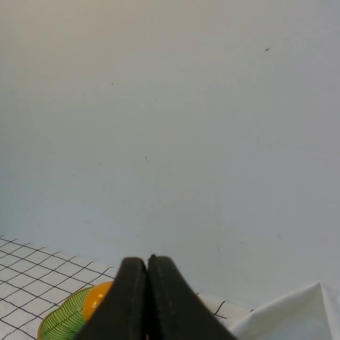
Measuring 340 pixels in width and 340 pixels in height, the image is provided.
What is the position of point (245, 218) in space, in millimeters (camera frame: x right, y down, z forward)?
(97, 63, 564)

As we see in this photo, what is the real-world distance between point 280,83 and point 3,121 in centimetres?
49.7

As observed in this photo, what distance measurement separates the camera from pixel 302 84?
19.27 inches

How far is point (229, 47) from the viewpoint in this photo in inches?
20.43

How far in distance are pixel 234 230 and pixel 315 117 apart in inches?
7.00

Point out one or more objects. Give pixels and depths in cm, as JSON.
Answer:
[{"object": "bag", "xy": [312, 311], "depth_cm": 53.0}]

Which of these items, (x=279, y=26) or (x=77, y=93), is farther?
(x=77, y=93)

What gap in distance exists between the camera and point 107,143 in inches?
25.45

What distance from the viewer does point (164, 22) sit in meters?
0.552

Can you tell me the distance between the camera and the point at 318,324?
1.724 feet

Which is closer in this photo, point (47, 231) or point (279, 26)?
point (279, 26)

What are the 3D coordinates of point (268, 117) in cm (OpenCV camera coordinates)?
(11.4, -6.1, 51.8)

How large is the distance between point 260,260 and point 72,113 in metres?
0.355

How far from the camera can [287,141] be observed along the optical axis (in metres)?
0.514

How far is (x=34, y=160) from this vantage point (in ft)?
2.426

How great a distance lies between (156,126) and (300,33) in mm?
214

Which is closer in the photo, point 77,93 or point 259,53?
point 259,53

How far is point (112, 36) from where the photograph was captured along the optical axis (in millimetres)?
596
